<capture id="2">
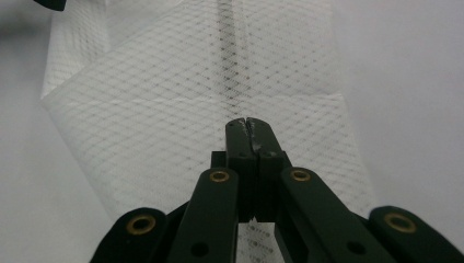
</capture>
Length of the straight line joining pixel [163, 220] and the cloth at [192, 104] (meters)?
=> 0.106 meters
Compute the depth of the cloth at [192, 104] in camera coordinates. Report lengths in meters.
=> 0.156 meters
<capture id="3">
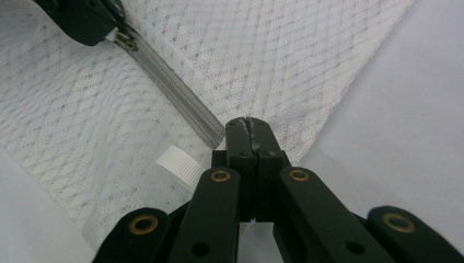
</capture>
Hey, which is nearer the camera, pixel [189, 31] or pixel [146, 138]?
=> pixel [146, 138]
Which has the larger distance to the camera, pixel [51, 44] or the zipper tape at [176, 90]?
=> pixel [51, 44]
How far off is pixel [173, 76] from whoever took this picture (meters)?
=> 0.120 meters
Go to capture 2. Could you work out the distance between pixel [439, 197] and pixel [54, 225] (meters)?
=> 0.239 meters
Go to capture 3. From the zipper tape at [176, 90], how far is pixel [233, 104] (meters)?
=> 0.029 meters
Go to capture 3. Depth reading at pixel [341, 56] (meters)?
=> 0.125 meters
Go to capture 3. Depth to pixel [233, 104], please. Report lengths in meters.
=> 0.108 meters
